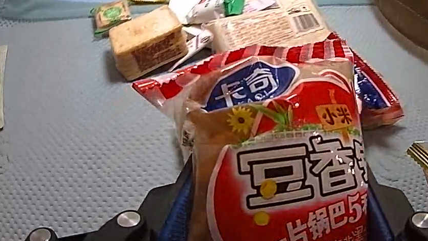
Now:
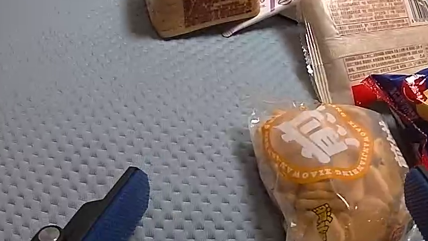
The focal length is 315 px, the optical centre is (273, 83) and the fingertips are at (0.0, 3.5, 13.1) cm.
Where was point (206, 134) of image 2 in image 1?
[158, 135]
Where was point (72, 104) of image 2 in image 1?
[81, 131]
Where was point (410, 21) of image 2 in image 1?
[294, 34]
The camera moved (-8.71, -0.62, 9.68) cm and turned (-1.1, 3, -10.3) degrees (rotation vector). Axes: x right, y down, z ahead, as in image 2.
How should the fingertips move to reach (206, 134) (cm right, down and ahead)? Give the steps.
Same point in image 1: (158, 135)
Lens distortion: too large to triangulate
Depth by eye ≈ 15.5 cm
Right of the camera = (x - centre x) * depth / focal length = (206 - 273) * 15.5 / 315 = -3.3 cm
Down from the camera = (y - centre y) * depth / focal length = (134 - 83) * 15.5 / 315 = 2.5 cm
From the fingertips = (right, down, depth) - fingertips = (-3.3, 2.5, 15.5) - (0.0, 3.5, 13.1) = (-3.3, -1.0, 2.4) cm
Between the fingers? no
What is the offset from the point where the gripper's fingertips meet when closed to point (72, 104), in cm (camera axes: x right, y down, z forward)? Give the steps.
Same point in image 1: (81, 131)
Lens distortion: too large to triangulate
Depth by eye ≈ 13.7 cm
Right of the camera ≈ -10.3 cm
Down from the camera ≈ 1.1 cm
From the fingertips = (right, down, depth) - fingertips = (-10.3, 1.1, 13.7) - (0.0, 3.5, 13.1) = (-10.3, -2.4, 0.6) cm
Between the fingers? no
